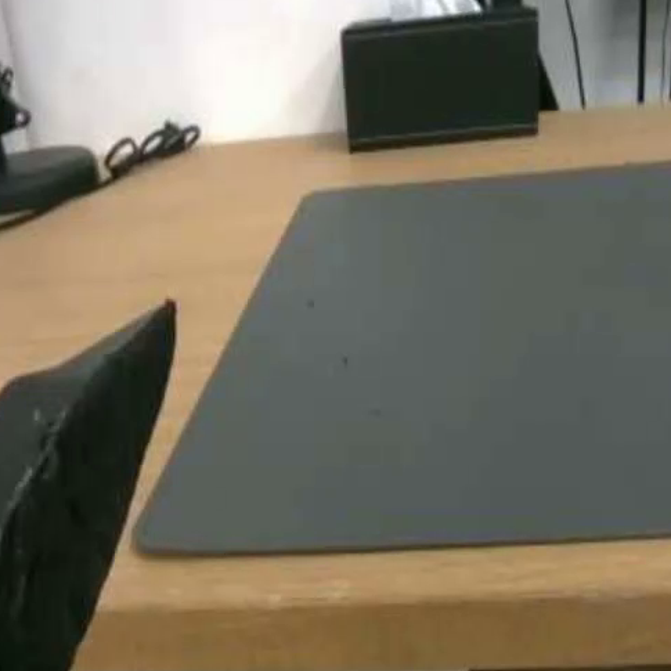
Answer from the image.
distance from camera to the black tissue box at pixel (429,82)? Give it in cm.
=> around 69.8 cm
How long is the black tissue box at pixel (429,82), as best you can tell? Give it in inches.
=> around 7.8 in
